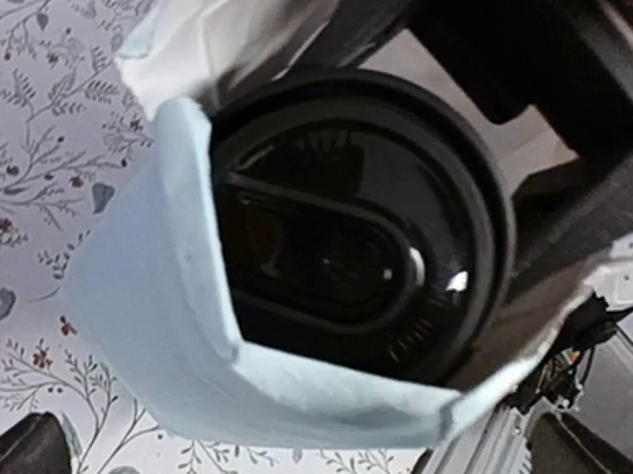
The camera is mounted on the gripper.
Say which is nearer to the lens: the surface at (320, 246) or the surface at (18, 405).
surface at (320, 246)

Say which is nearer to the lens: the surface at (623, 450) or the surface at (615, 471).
surface at (615, 471)

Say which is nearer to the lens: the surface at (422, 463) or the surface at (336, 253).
surface at (336, 253)

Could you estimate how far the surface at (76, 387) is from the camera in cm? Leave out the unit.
35.3

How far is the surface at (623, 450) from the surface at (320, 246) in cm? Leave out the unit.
72.3

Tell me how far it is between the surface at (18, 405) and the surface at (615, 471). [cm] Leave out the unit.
35.4

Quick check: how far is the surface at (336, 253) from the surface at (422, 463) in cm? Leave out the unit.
41.7

